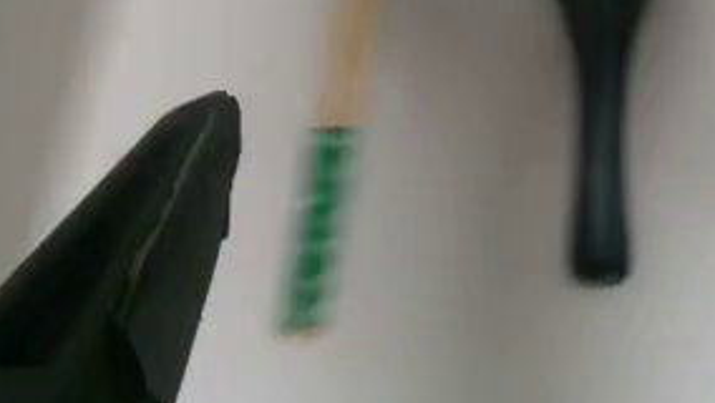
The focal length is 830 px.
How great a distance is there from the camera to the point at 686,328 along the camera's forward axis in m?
0.291

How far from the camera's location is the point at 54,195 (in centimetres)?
32.3

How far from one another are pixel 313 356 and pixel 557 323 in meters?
0.093

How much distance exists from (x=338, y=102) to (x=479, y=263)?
0.081 metres

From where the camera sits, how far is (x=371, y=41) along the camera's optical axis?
0.309m

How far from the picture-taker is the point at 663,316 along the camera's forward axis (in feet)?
0.963

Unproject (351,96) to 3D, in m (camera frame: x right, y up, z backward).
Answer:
(-0.001, 0.040, -0.316)

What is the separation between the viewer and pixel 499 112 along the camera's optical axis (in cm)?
30.5

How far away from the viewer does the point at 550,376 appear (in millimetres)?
303

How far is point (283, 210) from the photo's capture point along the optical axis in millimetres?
325

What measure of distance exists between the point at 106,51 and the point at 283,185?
8.3 centimetres

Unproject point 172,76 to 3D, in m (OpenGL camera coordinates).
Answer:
(-0.069, 0.048, -0.325)

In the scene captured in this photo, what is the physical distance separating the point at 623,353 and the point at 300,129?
148 mm

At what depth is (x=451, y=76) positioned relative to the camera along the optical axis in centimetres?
30.5

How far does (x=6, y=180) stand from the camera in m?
0.301

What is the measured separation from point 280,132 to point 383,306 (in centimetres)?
7.7

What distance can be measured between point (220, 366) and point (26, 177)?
9.7 centimetres

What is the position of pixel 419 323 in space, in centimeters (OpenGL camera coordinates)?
(2.4, -4.6, -31.5)
